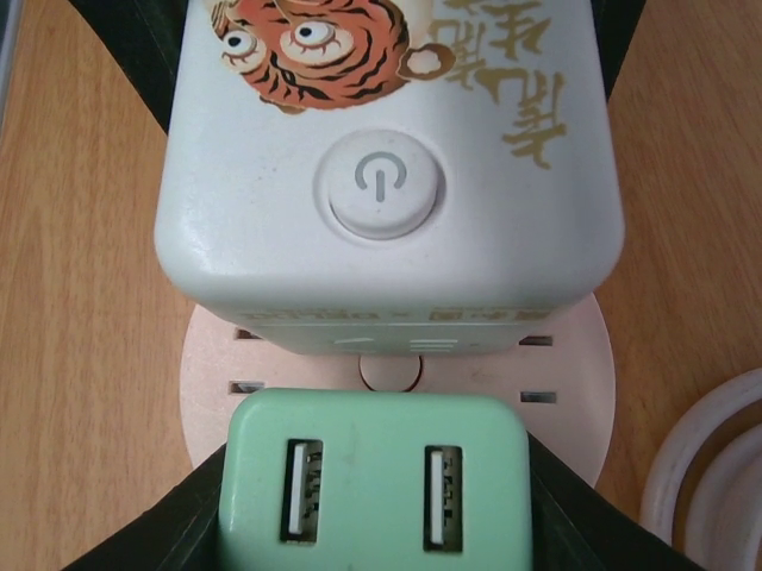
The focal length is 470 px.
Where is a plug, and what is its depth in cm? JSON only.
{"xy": [355, 481], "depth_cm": 5.8}
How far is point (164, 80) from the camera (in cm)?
6.9
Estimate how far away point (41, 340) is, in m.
0.15
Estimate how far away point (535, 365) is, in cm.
12.1
